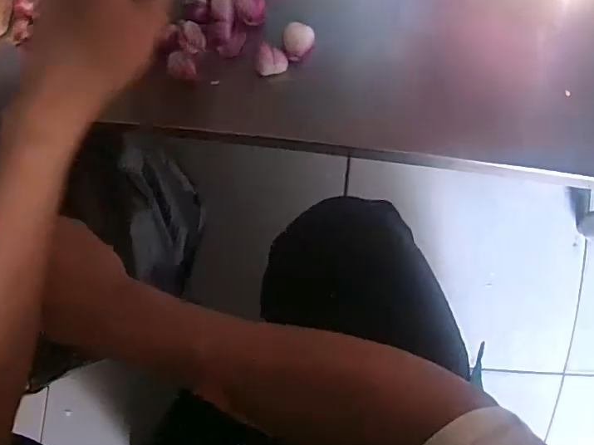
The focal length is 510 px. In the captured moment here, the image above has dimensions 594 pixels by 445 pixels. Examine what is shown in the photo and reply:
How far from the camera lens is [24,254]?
0.244 metres

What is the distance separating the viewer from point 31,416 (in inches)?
27.86

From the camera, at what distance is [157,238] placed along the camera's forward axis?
455mm

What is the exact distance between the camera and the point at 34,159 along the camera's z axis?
0.237m

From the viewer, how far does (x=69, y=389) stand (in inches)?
28.44
